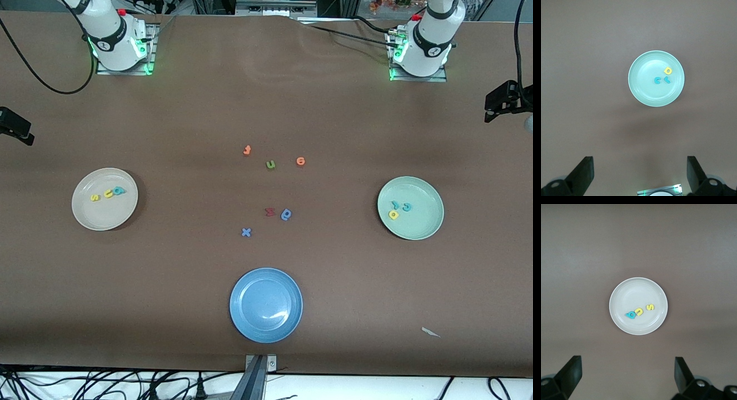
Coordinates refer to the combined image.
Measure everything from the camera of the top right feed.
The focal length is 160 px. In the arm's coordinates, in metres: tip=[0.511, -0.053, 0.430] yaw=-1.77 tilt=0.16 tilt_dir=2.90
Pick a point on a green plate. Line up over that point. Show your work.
Green plate: pixel (645, 81)
Going straight down, the gripper lands at: (648, 87)
Gap right in the image ~ -0.010 m
Gap up in the image ~ 0.021 m
Image right, in the arm's axes = (cos(yaw), sin(yaw)) = (cos(-1.77), sin(-1.77)) = (-0.198, -0.980)
Image up, in the arm's axes = (-sin(yaw), cos(yaw)) = (0.980, -0.198)
Move = gap right * image right + gap up * image up = -0.010 * (-0.198, -0.980) + 0.021 * (0.980, -0.198) = (0.023, 0.006) m
New position = tip + move = (0.511, -0.053) + (0.023, 0.006) = (0.534, -0.047) m
Length of the move = sqrt(0.023**2 + 0.006**2) = 0.024 m
Already lined up (within 0.02 m)? 0.024 >= 0.02, so no
